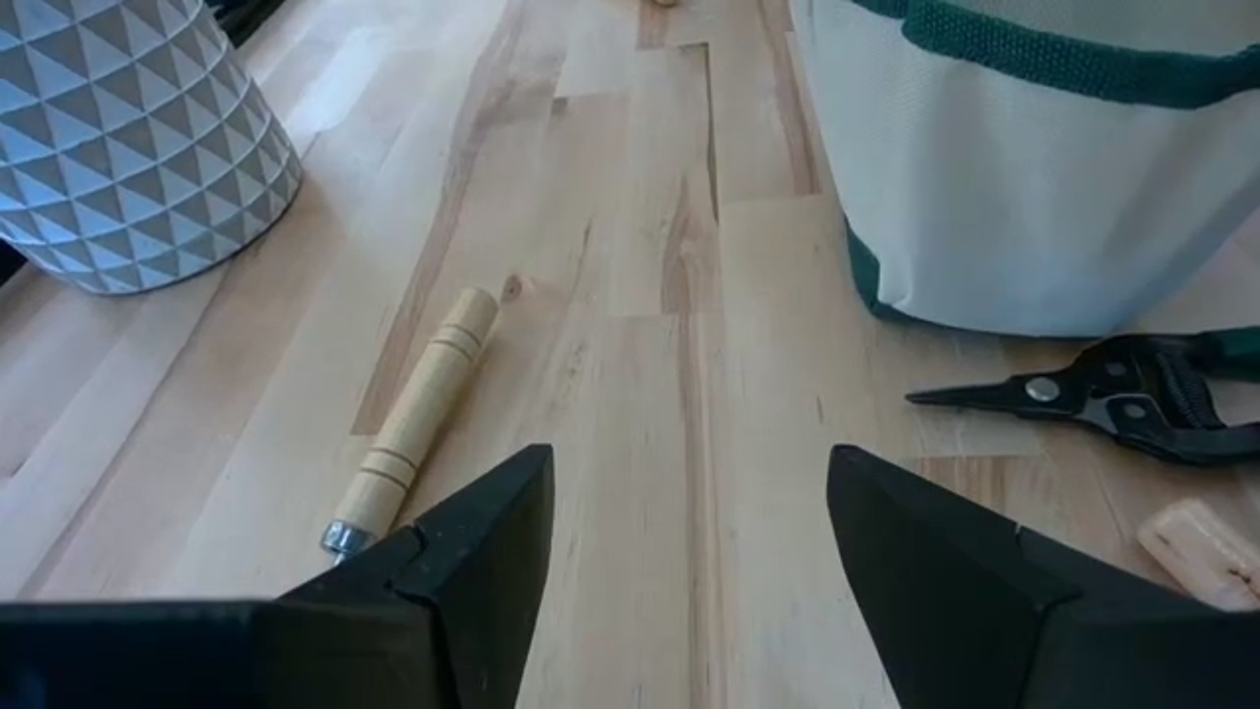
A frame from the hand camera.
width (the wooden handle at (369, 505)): 0.016 m
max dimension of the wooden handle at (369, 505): 0.089 m
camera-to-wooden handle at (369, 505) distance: 0.187 m
